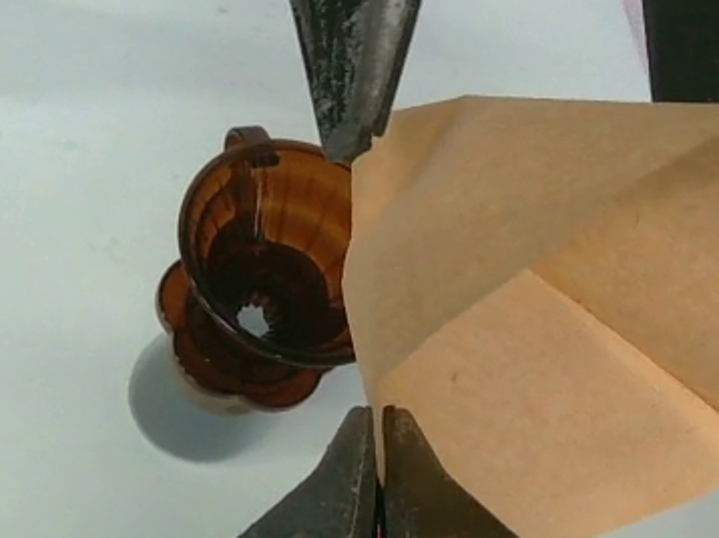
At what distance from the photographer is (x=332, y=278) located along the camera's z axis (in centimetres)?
38.2

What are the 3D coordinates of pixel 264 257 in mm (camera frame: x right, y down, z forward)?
(-46, -5, 388)

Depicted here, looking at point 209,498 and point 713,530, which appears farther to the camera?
point 713,530

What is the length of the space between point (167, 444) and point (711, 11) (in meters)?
0.401

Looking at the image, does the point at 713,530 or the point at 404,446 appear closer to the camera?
the point at 404,446

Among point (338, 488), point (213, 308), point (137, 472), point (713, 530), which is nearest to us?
point (338, 488)

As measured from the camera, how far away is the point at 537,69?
775 millimetres

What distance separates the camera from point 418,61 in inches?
28.07

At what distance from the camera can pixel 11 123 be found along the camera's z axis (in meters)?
0.535

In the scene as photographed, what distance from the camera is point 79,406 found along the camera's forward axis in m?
0.467

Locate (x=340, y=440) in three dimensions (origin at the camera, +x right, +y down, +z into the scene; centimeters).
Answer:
(-0.3, 2.7, 12.3)

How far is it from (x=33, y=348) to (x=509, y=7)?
1.860 ft

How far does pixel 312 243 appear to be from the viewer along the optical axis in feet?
1.249

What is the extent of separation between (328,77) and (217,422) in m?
0.401

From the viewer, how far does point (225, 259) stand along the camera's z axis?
373 mm

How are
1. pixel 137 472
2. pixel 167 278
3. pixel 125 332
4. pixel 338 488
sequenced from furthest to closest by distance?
pixel 125 332 → pixel 137 472 → pixel 167 278 → pixel 338 488

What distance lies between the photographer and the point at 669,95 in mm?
169

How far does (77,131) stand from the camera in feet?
1.806

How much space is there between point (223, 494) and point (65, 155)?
0.820ft

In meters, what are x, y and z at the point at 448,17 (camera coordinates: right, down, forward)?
(0.085, -0.235, 0.756)

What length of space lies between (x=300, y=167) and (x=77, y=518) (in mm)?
242

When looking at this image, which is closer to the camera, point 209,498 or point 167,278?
point 167,278

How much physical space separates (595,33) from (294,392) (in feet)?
2.055
